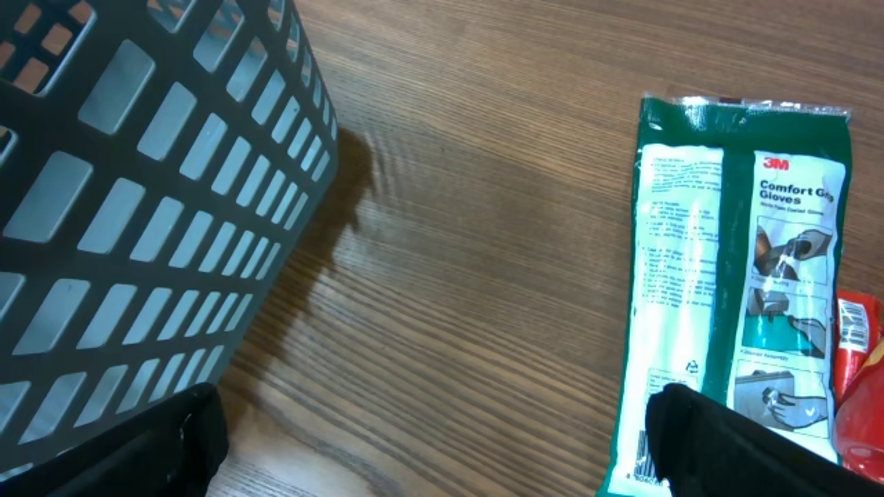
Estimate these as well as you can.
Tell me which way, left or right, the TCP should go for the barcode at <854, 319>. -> right
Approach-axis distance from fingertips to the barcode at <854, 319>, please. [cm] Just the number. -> 16.4
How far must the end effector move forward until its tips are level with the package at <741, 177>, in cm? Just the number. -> 22.1
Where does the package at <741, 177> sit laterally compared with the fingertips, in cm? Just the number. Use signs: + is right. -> 20.1
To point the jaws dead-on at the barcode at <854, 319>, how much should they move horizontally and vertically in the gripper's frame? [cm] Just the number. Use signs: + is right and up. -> 26.2, -9.2
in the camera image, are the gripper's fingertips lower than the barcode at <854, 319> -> yes
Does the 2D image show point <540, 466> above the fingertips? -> no
